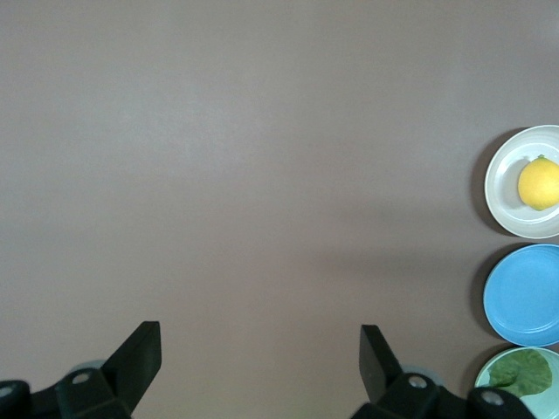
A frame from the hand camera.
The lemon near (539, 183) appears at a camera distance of 0.55 m.
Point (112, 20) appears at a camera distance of 0.59 m.
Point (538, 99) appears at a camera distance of 0.59 m.
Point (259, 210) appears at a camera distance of 0.63 m.
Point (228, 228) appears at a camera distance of 0.63 m.
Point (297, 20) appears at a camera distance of 0.58 m.
